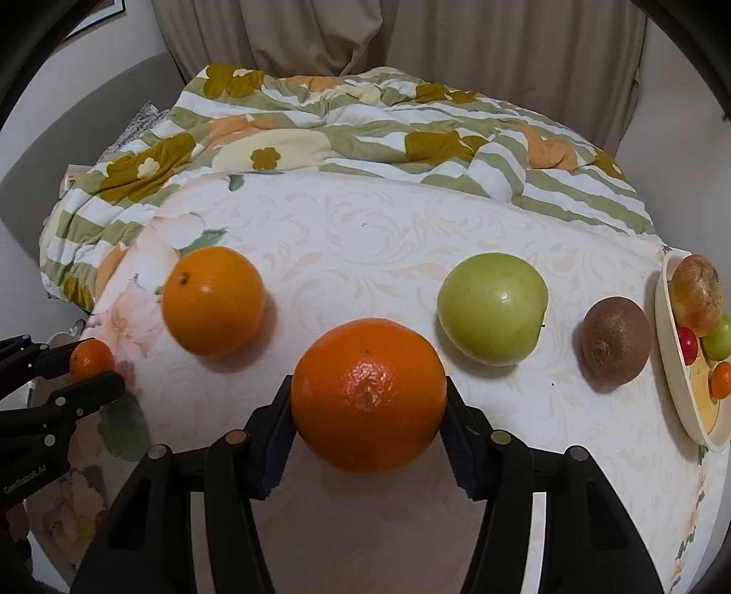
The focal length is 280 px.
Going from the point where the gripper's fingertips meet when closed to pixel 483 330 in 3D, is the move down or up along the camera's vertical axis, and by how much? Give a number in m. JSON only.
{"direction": "up", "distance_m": 0.029}

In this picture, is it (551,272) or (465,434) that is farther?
(551,272)

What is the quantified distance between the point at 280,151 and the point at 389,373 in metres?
0.60

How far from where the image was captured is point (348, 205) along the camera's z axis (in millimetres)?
197

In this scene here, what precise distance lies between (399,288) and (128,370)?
191mm

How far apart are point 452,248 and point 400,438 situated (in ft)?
0.44

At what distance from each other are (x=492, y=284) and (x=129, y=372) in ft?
0.73

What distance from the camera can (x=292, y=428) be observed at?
3.75 inches

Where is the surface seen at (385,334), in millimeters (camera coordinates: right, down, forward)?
(6, 7, 91)

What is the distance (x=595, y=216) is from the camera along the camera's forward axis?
46.3cm

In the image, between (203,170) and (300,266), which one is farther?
(203,170)

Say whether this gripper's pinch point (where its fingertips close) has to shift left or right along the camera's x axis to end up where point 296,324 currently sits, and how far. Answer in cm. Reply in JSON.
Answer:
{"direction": "left", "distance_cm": 4.0}

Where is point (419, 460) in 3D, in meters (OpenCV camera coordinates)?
(0.025, 0.069, 0.117)

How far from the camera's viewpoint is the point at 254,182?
0.22 meters

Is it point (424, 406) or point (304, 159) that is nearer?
point (424, 406)

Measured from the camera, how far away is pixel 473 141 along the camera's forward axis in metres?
0.54

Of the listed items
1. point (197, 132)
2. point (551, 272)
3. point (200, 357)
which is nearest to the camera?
point (200, 357)

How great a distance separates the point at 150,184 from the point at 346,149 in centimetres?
56.9

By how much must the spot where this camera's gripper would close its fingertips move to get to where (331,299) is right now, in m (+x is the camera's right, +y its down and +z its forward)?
(-0.021, -0.044, 0.030)

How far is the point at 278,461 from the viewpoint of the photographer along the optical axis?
75 mm

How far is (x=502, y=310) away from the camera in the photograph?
0.344ft

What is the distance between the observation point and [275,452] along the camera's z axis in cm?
7.4

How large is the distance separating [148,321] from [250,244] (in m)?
0.10

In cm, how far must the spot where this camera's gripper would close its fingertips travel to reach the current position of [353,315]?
4.3

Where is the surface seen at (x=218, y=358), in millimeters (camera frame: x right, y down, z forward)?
(-85, 26, 143)

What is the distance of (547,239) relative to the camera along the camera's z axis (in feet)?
0.59

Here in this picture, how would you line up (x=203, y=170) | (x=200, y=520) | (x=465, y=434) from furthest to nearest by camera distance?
(x=203, y=170), (x=200, y=520), (x=465, y=434)
